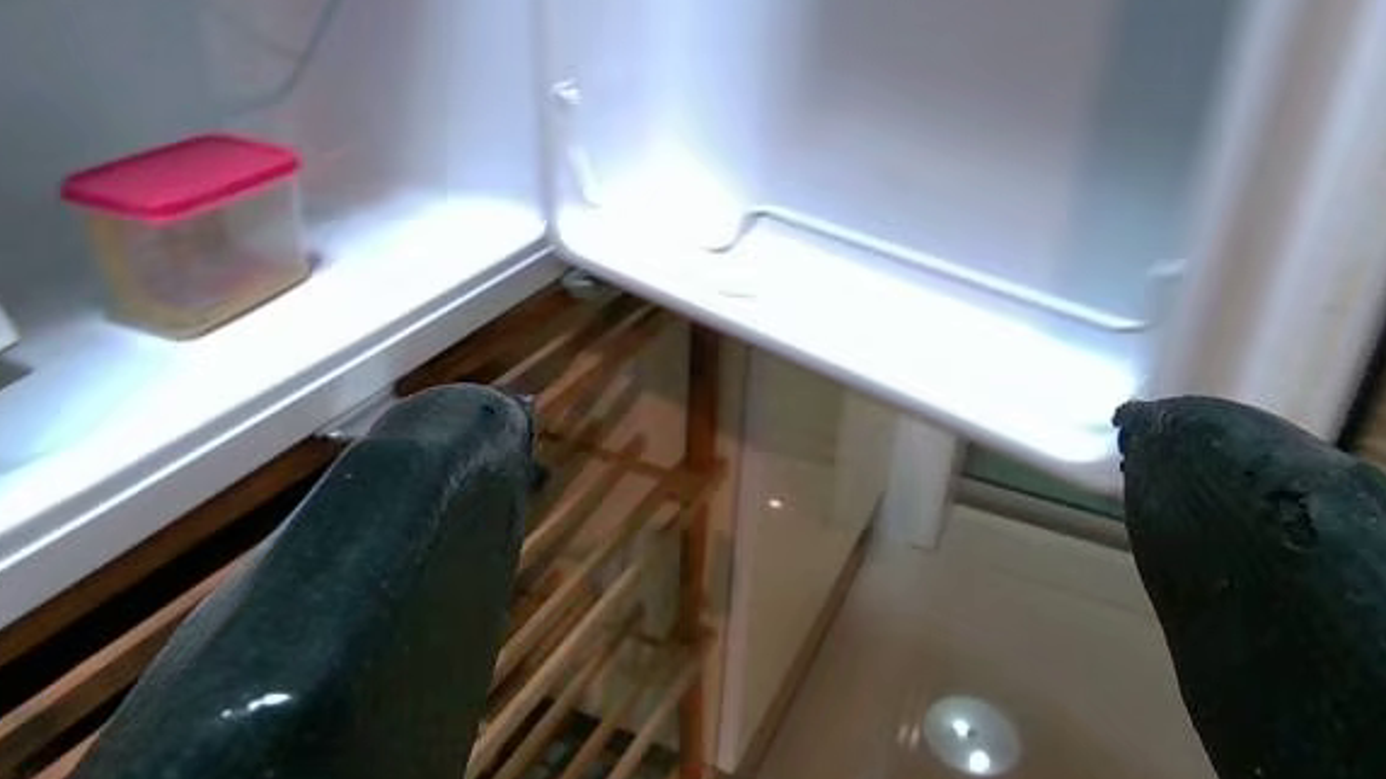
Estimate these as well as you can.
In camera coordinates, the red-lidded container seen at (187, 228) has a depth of 41.1 cm.
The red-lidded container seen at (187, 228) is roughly 9.2 cm across.
